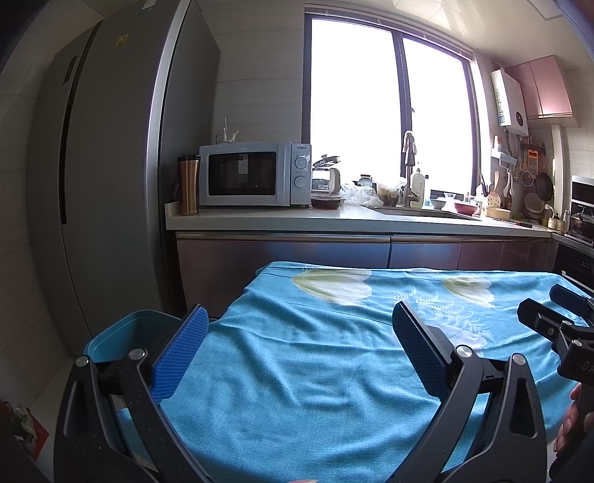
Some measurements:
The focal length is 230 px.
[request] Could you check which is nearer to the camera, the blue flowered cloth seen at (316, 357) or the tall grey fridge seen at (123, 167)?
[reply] Closer: the blue flowered cloth
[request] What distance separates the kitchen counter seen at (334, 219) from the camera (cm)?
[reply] It's about 69.8 cm away.
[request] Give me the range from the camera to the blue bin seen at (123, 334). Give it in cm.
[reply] Depth: 31.7 cm.
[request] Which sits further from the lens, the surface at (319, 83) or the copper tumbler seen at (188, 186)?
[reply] The surface at (319, 83).
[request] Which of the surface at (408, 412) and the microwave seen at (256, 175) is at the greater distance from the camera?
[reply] It's the microwave seen at (256, 175).
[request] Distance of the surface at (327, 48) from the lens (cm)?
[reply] Somewhere near 111.6 cm.
